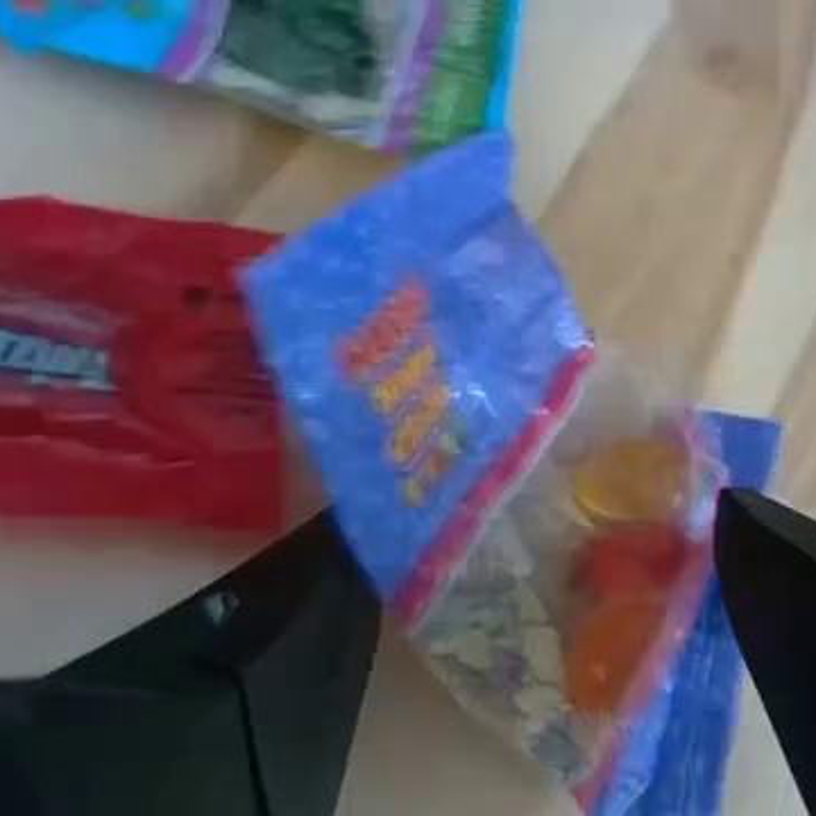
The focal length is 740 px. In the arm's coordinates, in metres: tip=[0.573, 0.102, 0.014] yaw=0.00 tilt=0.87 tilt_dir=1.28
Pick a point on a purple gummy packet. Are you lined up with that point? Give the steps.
Purple gummy packet: at (506, 490)
Going straight down, the gripper lands at: (569, 527)
Offset right in the image ~ -0.012 m
Offset up in the image ~ 0.002 m
Image right, in the arm's axes = (cos(yaw), sin(yaw)) = (cos(0.00), sin(0.00)) = (1.000, 0.000)
Image up, in the arm's axes = (-sin(yaw), cos(yaw)) = (0.000, 1.000)
Move = offset right * image right + offset up * image up = -0.012 * (1.000, 0.000) + 0.002 * (0.000, 1.000) = (-0.012, 0.002) m
New position = tip + move = (0.573, 0.102) + (-0.012, 0.002) = (0.561, 0.104) m
Distance to move = sqrt((-0.012)**2 + 0.002**2) = 0.012 m
Lined up (within 0.02 m)? 0.012 < 0.02, so yes
